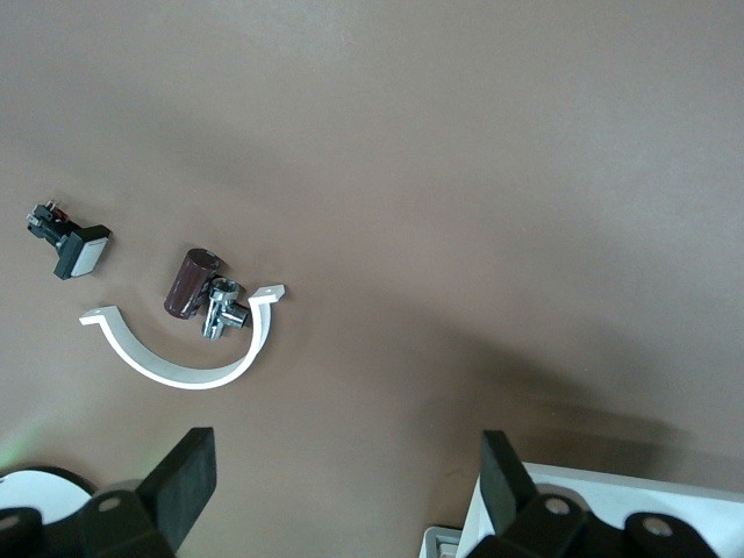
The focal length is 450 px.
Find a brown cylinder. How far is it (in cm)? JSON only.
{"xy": [188, 281], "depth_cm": 39.3}
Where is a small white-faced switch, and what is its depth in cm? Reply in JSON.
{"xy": [73, 245], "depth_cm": 38.3}
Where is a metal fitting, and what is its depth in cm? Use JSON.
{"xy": [221, 312], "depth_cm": 41.0}
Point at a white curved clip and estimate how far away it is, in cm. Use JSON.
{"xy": [188, 378], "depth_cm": 44.8}
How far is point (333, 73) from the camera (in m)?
0.34
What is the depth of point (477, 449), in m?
0.47
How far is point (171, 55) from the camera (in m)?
0.35
